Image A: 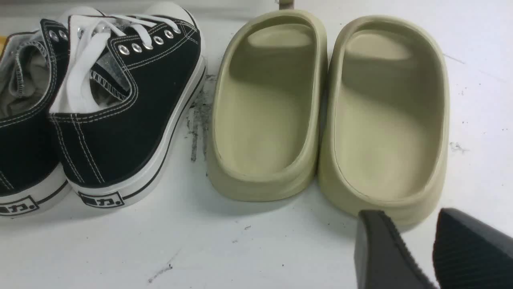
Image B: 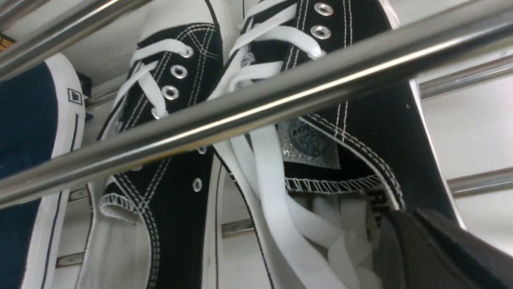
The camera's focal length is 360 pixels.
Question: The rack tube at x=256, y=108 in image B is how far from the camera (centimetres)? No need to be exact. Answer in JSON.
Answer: {"answer_cm": 9}

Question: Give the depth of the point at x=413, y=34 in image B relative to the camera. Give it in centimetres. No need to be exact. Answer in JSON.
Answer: {"answer_cm": 8}

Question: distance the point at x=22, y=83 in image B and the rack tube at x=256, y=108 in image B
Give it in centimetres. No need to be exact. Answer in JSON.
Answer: {"answer_cm": 33}

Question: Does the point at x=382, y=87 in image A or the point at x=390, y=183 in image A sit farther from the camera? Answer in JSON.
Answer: {"answer": "point at x=382, y=87 in image A"}

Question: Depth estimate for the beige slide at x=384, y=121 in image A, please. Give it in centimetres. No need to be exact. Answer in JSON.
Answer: {"answer_cm": 30}

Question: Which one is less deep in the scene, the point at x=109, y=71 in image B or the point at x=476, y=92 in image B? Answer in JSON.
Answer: {"answer": "point at x=476, y=92 in image B"}

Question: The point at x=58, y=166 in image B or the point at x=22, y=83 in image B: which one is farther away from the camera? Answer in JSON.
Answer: {"answer": "point at x=22, y=83 in image B"}

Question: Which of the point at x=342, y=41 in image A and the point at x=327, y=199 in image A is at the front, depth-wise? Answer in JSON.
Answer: {"answer": "point at x=327, y=199 in image A"}

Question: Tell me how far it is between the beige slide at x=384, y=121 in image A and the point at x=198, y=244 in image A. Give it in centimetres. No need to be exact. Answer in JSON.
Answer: {"answer_cm": 18}

